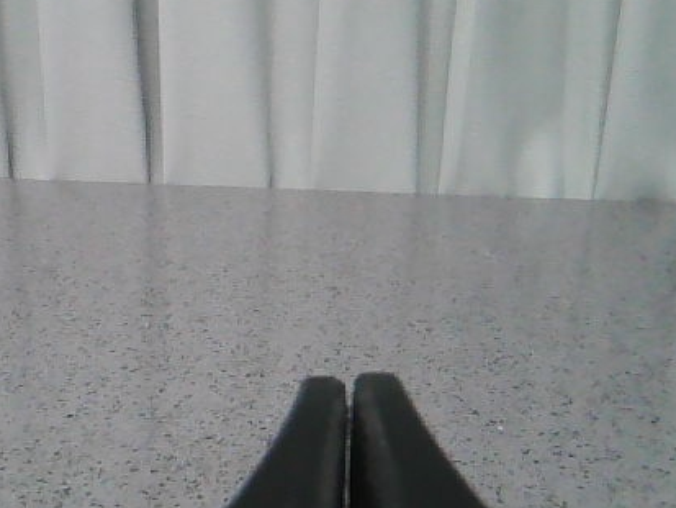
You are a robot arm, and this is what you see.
(1) Could you estimate how far the surface at x=644, y=71 is from the camera, in cm?
Solution: 71.6
(2) Camera-to-surface at x=339, y=189 range, in cm?
Solution: 75.3
(3) Quick one: the surface at x=660, y=351 nearer the lens than the surface at x=110, y=2?
Solution: yep
(4) i need the depth for the surface at x=593, y=372
[cm]
Solution: 43.0
